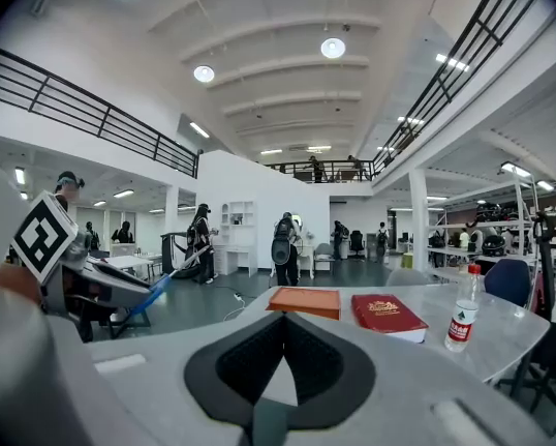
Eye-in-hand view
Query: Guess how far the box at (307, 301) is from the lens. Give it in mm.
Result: 494 mm.
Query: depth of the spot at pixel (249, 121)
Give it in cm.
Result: 581.9 cm.
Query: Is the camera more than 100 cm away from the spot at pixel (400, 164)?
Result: Yes.
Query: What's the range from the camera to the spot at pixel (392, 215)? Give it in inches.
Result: 192.7 in.
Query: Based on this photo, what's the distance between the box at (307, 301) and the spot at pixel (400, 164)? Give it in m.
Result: 3.956 m.
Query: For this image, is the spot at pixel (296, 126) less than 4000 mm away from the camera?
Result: No.
